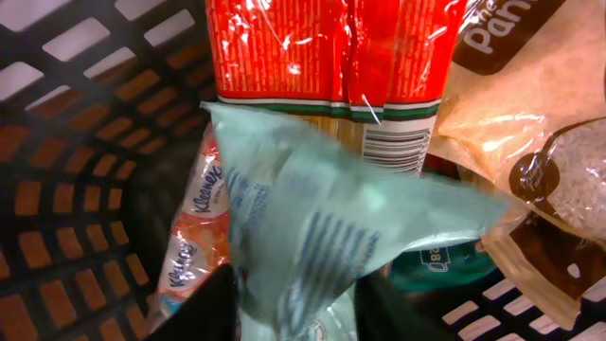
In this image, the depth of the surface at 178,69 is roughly 18.9 centimetres.
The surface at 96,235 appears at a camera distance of 21.6 centimetres.
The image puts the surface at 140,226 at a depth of 25.3 centimetres.
